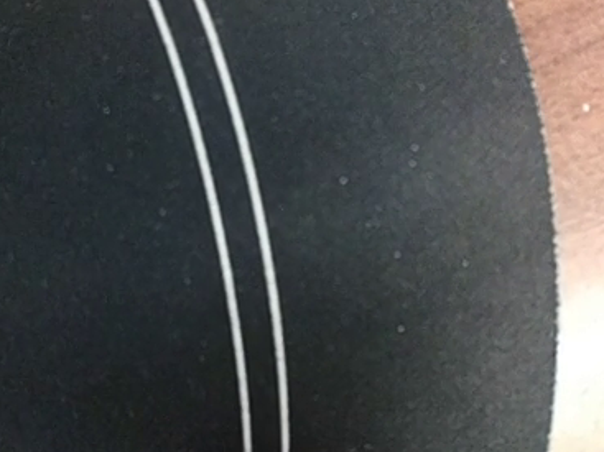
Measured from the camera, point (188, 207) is 8.3 cm away.
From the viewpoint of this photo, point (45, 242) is 8.3 cm away.
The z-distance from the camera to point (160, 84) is 8.1 cm.
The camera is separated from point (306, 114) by 8.2 cm.
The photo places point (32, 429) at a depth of 8.6 cm.
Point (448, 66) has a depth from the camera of 8.1 cm.
